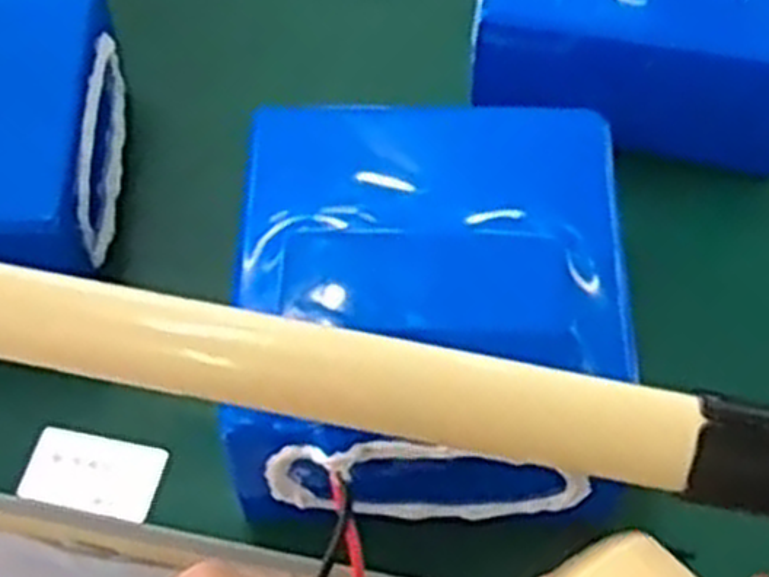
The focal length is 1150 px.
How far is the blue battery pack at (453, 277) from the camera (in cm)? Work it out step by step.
Edge pixels: (235, 303), (631, 303)
True size ≈ 14.7 cm
Size in pixels = 631 - 235 = 396 px
Distance from the camera = focal length × true size / size in pixels = 1150 × 14.7 / 396 = 42.7 cm
